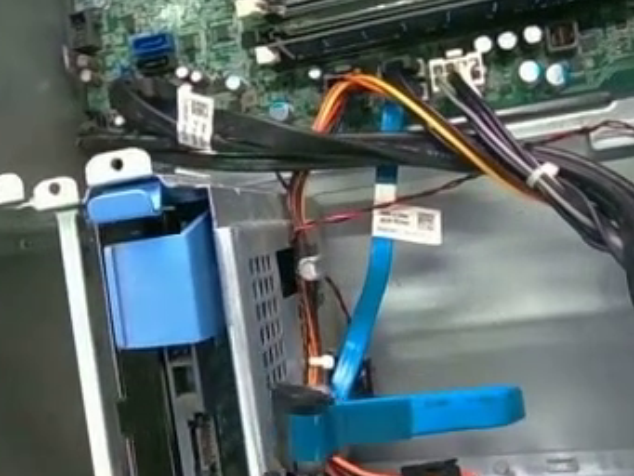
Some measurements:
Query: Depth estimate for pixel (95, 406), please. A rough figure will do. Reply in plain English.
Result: Looking through the camera, pixel (95, 406) is about 0.18 metres away.
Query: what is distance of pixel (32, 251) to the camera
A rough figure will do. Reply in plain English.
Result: Looking through the camera, pixel (32, 251) is about 0.27 metres away.
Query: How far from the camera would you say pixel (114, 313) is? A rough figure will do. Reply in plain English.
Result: From the viewpoint of this photo, pixel (114, 313) is 0.18 metres away.
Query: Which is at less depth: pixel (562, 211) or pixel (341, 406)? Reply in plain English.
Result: Between pixel (562, 211) and pixel (341, 406), the one closer to the camera is pixel (341, 406).
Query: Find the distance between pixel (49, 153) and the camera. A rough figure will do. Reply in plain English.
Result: Judging by eye, pixel (49, 153) is 0.28 metres from the camera.
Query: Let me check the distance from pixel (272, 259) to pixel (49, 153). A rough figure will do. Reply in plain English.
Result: The Euclidean distance from pixel (272, 259) to pixel (49, 153) measures 0.11 metres.
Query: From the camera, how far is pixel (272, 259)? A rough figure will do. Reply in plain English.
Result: The picture puts pixel (272, 259) at a depth of 0.23 metres.
